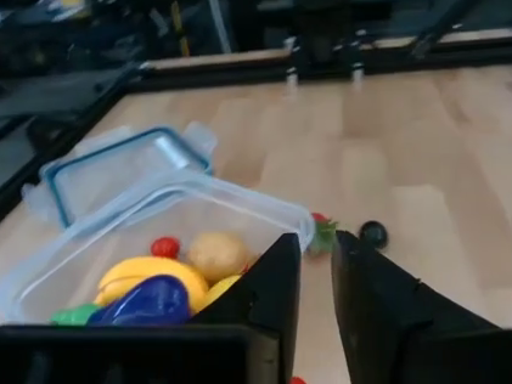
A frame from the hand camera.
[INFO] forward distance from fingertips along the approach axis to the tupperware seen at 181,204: 281 millimeters
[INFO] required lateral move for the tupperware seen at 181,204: left
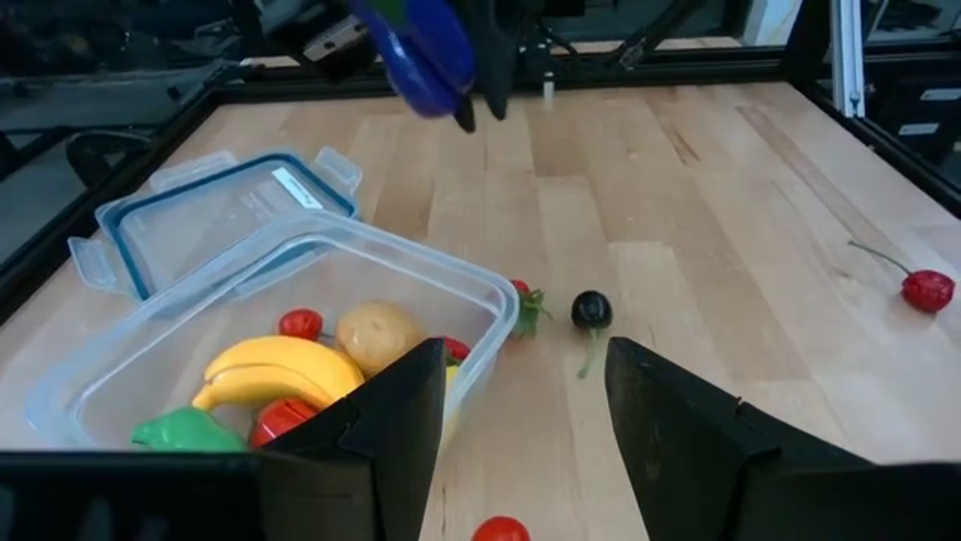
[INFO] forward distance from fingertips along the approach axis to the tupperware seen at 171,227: 294 millimeters
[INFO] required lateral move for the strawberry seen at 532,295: right
